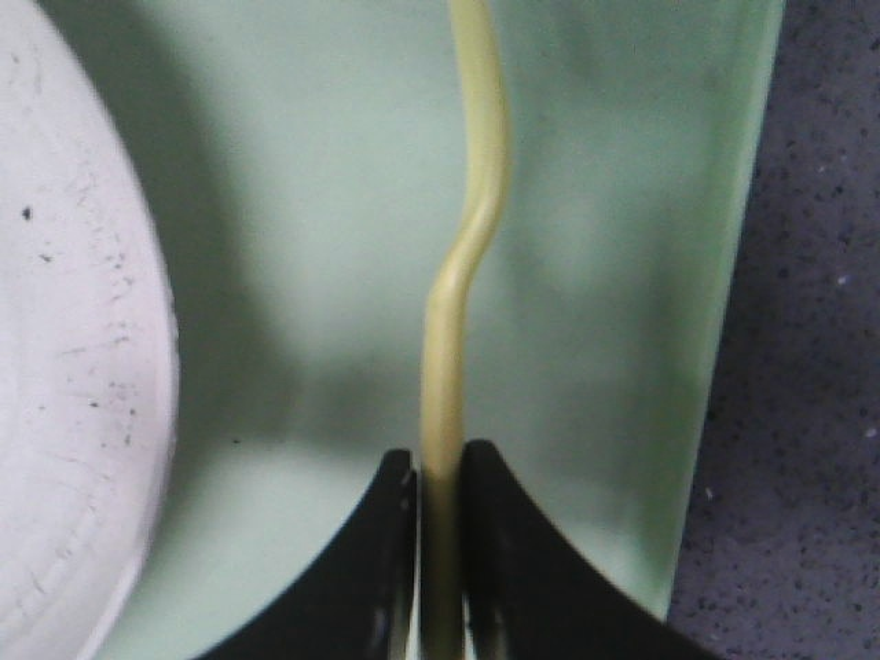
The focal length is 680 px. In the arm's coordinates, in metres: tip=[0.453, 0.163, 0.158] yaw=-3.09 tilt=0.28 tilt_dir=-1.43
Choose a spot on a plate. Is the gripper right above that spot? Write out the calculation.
Plate: at (87, 326)
Spot straight below the gripper: (455, 440)
Error right in the picture ≈ -0.077 m
Error up in the picture ≈ 0.029 m
Picture right, in the arm's axes = (cos(yaw), sin(yaw)) = (cos(-3.09), sin(-3.09)) = (-0.999, -0.052)
Picture up, in the arm's axes = (-sin(yaw), cos(yaw)) = (0.052, -0.999)
Move = error right × picture right + error up × picture up = -0.077 × (-0.999, -0.052) + 0.029 × (0.052, -0.999) = (0.078, -0.025) m
Target = tip + move = (0.453, 0.163) + (0.078, -0.025) = (0.531, 0.138) m
Length of the move = √(0.078² + (-0.025)²) = 0.082 m
Lined up (within 0.02 m)? 0.082 ≥ 0.02, so no
